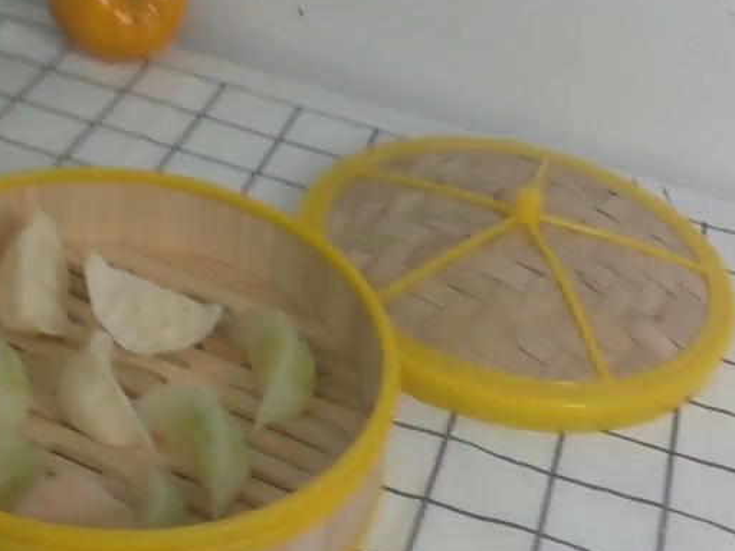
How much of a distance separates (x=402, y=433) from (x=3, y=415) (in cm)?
16.5

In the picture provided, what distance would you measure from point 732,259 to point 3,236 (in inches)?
14.68

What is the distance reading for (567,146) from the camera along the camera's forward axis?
74.6 centimetres

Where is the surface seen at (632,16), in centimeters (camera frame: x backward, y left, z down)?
(-69.5, -13.5, -13.2)

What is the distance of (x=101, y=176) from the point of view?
538mm

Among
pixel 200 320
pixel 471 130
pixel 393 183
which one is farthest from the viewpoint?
pixel 471 130

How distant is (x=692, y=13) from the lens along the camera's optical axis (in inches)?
26.92

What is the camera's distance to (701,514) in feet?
1.75

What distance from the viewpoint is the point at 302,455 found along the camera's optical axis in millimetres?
470

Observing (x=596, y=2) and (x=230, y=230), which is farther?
(x=596, y=2)

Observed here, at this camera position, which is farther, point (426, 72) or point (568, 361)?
point (426, 72)

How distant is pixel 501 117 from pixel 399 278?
0.21m

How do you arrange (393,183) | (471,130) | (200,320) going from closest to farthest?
(200,320) → (393,183) → (471,130)

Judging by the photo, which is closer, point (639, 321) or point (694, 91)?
point (639, 321)

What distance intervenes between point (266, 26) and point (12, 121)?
0.529ft

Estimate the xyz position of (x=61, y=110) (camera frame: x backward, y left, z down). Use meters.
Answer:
(-0.709, 0.167, -0.090)

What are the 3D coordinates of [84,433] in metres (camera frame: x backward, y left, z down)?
(-0.466, 0.103, 0.057)

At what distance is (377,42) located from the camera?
0.75 meters

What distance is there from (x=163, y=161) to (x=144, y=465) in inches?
10.14

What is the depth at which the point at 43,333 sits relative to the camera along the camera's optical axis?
1.640ft

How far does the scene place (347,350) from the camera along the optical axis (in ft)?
1.66

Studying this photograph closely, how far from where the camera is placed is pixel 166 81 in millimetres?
753

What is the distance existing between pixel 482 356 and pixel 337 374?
0.237 ft
